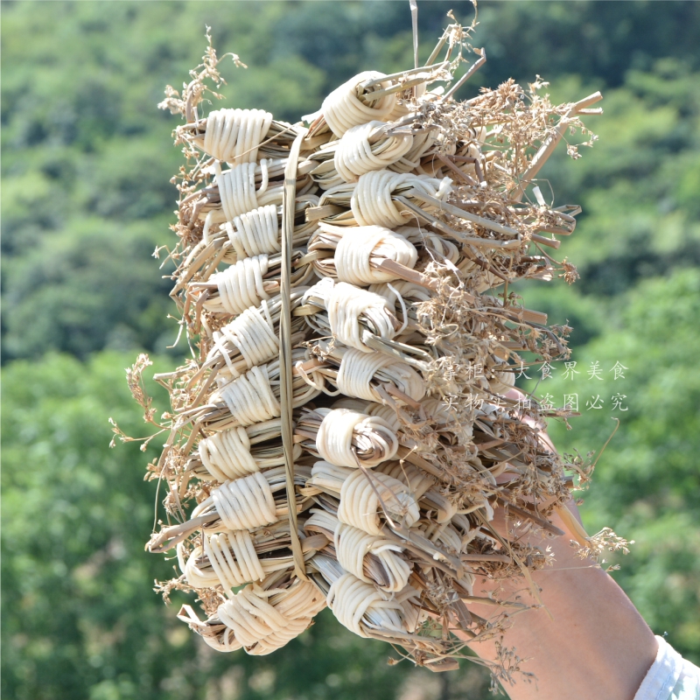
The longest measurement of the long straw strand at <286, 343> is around 17.8 cm.
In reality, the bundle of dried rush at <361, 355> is 17.5 cm wide.
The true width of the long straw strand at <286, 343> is 0.4 cm.
